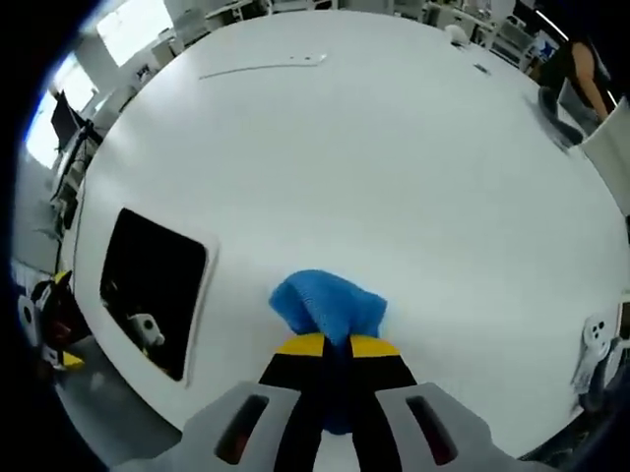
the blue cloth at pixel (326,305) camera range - 11 centimeters
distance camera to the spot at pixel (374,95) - 23 centimeters
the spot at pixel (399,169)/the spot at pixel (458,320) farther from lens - the spot at pixel (399,169)
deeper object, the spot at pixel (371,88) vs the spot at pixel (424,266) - the spot at pixel (371,88)
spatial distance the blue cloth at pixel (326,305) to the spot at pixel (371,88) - 29 centimeters
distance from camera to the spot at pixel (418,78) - 24 centimeters
